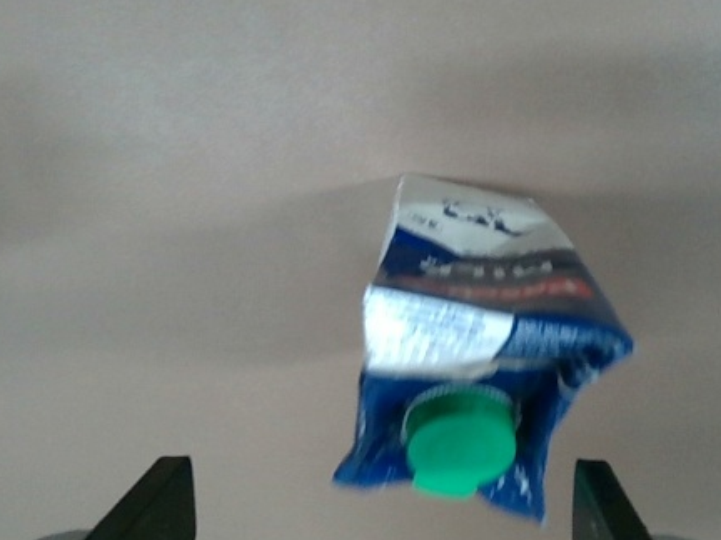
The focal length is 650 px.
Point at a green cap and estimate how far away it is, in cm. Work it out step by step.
Pixel: (458, 425)
Opposite edges: (404, 441), (514, 441)
Apparent span = 514 - 404 = 110 px
Real span ~ 2.8 cm
Depth = focal length * real span / apparent span = 650 * 2.8 / 110 = 16.5 cm
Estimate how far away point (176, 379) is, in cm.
36.8
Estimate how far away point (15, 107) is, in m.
0.332
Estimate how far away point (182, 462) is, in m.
0.145
